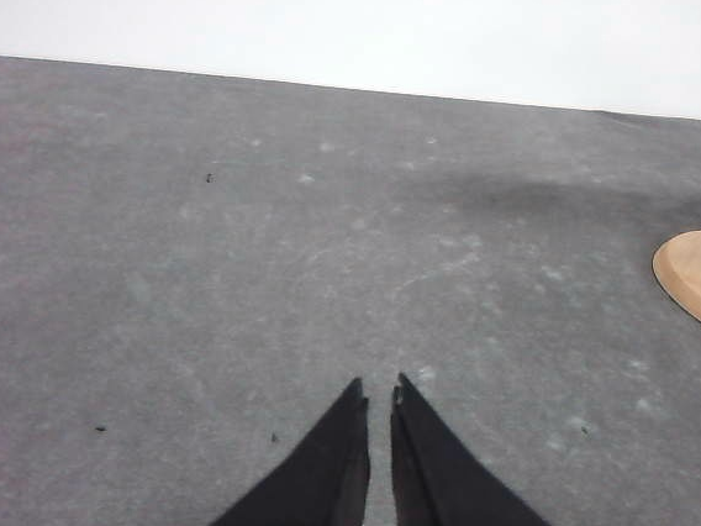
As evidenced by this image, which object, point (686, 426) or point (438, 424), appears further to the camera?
point (686, 426)

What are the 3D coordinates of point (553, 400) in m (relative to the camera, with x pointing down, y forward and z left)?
(0.071, 0.284, -0.104)

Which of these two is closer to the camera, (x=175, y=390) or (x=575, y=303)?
(x=175, y=390)

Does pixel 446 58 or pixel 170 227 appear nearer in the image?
pixel 170 227

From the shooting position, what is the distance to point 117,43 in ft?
2.18

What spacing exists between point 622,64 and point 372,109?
333 millimetres

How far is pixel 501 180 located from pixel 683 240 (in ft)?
0.52

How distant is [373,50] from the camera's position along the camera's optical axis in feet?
2.23

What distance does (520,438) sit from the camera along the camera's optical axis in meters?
0.26

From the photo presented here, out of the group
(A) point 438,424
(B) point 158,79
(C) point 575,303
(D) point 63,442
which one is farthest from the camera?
(B) point 158,79

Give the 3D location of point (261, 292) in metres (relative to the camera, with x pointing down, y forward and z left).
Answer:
(0.017, 0.337, 0.053)

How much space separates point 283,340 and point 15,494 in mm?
132

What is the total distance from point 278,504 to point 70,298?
27.8cm

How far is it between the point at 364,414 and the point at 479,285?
265 mm

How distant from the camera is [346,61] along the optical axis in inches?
26.96

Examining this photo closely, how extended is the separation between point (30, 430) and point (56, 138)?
1.056 feet

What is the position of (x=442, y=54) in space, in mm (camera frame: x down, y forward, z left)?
(-256, 684, -113)

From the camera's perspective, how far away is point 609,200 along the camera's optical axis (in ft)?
1.64

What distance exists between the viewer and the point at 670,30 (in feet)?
2.21

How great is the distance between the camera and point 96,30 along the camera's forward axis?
65.7 centimetres

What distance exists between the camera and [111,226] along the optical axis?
38.2 centimetres

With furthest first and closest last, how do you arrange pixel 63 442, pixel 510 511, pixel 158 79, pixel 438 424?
1. pixel 158 79
2. pixel 63 442
3. pixel 438 424
4. pixel 510 511

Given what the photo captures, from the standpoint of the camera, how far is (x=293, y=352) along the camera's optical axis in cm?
29.7
